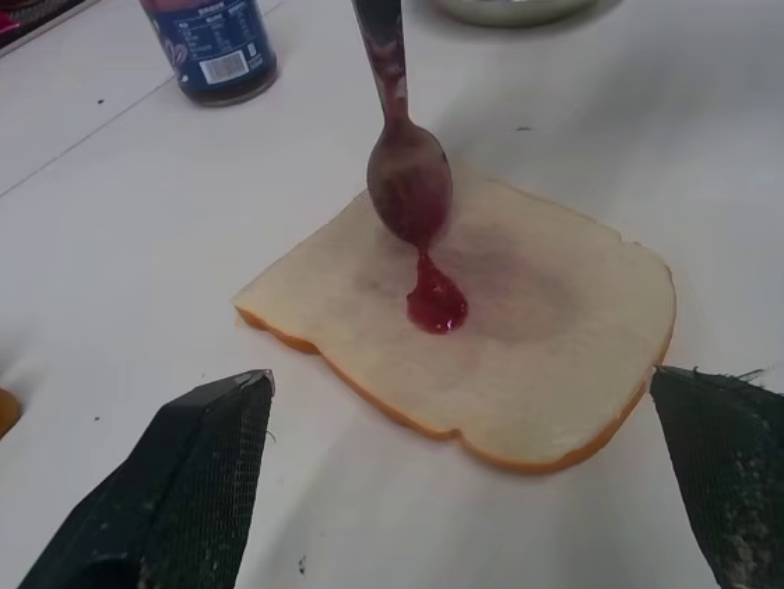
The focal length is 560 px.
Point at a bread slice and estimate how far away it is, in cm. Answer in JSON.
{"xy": [540, 377], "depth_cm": 16.4}
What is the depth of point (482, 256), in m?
0.197
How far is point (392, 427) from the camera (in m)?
0.171
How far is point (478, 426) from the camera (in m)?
0.157
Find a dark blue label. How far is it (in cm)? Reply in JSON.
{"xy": [214, 42], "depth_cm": 27.9}
